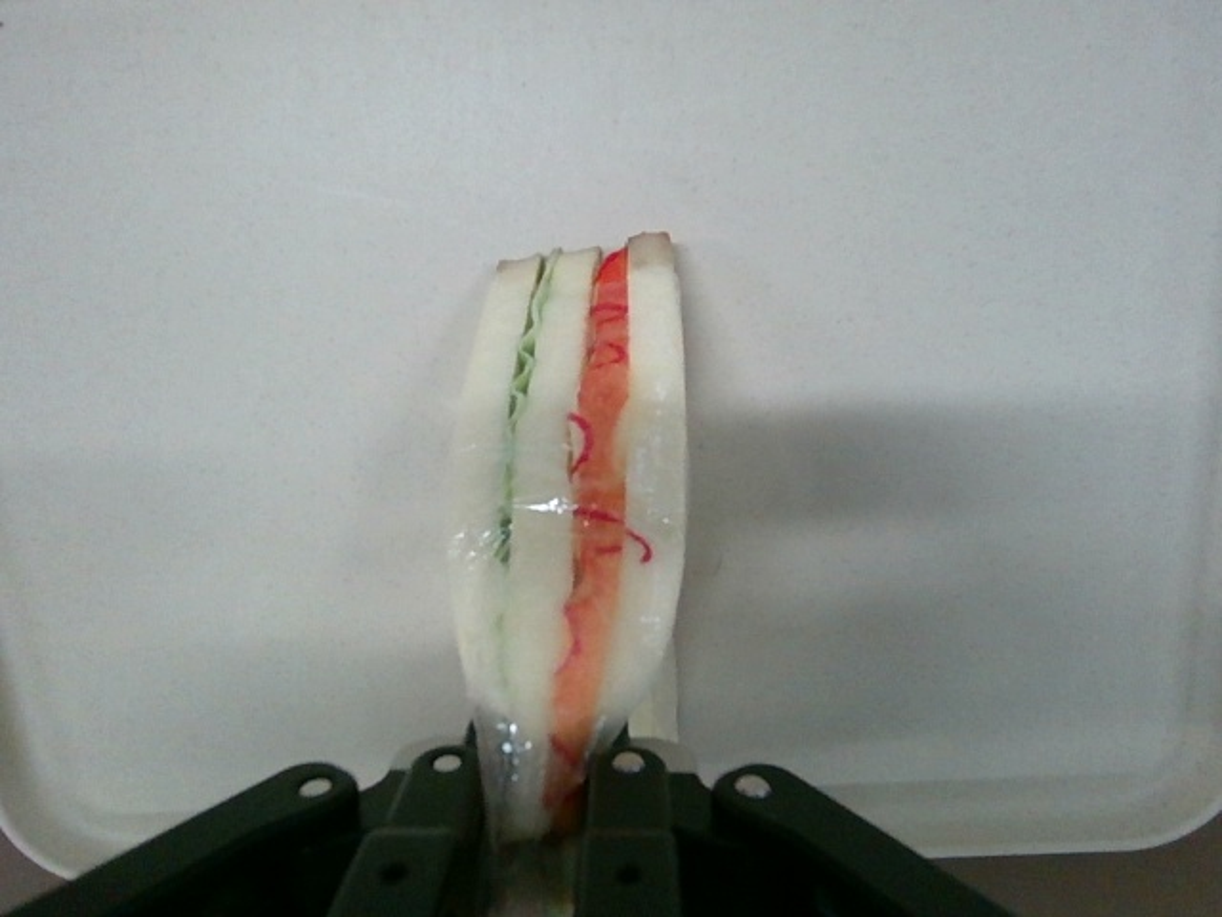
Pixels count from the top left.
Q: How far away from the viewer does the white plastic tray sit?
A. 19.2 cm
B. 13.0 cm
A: A.
